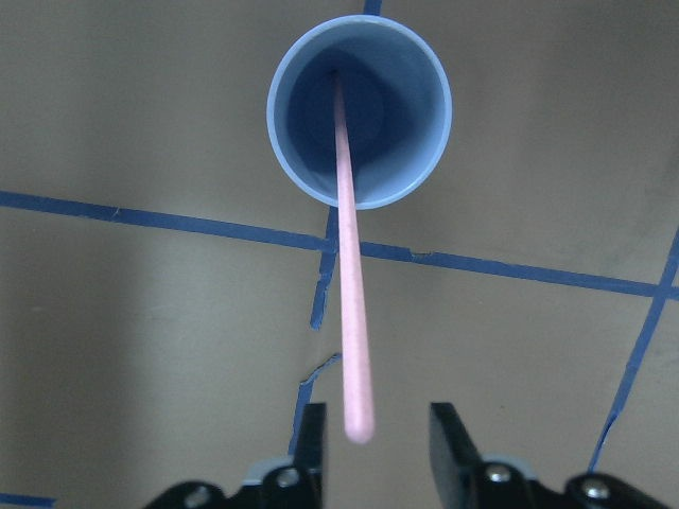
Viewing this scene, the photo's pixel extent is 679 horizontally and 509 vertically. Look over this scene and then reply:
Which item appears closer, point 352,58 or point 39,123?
point 352,58

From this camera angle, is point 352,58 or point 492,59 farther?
point 492,59

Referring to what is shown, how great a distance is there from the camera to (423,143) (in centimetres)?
23.2

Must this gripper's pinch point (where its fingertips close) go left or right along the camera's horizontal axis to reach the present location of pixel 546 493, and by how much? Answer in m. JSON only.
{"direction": "right", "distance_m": 0.034}

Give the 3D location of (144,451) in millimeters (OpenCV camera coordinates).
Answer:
(-147, 148, 369)

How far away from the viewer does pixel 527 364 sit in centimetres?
36.5

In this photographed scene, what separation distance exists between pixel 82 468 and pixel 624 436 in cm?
42.0

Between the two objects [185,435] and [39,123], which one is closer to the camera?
[39,123]

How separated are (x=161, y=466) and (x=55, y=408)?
0.287 ft

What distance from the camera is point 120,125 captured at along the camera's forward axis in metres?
0.300

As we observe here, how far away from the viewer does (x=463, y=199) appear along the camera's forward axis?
326 millimetres

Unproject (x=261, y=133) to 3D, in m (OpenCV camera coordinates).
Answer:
(-0.050, -0.075, 0.306)

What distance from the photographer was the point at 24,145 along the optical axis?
30.1cm

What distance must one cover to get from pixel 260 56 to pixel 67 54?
0.368ft

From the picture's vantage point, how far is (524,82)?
306 millimetres

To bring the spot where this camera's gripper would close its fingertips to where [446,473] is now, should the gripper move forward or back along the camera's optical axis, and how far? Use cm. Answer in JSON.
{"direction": "back", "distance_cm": 2.0}

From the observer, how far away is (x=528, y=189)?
1.069 feet

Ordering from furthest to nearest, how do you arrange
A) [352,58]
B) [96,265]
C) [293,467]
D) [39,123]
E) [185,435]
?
[185,435]
[96,265]
[39,123]
[352,58]
[293,467]

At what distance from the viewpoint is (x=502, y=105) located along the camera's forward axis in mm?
309

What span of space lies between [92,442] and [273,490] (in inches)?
12.59

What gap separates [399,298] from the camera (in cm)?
34.4

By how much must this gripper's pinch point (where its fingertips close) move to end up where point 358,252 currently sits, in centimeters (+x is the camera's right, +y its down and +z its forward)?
(-0.6, -5.8, 2.6)

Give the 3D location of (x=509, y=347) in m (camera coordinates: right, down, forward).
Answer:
(0.123, 0.068, 0.360)

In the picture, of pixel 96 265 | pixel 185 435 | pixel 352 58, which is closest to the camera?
pixel 352 58

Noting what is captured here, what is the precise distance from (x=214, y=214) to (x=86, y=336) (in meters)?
0.126

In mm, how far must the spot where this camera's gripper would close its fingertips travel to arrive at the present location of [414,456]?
249

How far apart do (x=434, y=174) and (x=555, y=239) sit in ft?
0.318
